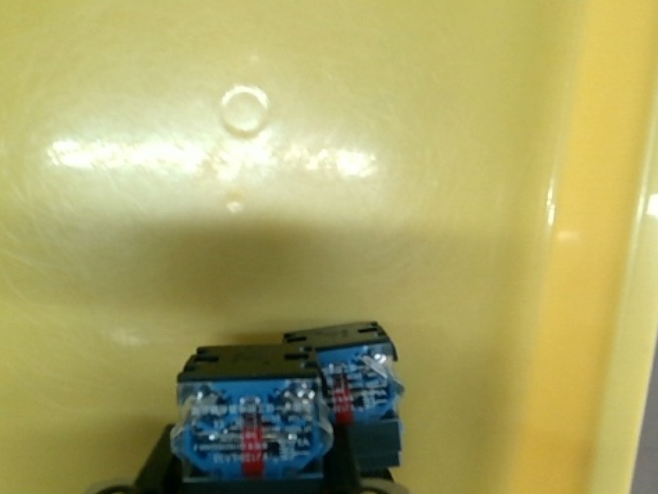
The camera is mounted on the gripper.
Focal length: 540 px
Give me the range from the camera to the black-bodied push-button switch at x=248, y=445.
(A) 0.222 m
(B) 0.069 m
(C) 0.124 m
(C)
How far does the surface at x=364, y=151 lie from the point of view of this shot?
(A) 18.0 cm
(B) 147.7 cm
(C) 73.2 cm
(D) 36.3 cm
(A)
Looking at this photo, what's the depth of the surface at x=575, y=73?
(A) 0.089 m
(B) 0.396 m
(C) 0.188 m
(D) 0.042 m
(C)
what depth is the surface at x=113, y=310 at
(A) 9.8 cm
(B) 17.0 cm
(B)
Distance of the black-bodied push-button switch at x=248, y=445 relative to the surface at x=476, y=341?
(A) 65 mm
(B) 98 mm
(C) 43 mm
(B)
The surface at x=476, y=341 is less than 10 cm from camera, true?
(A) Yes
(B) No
(B)
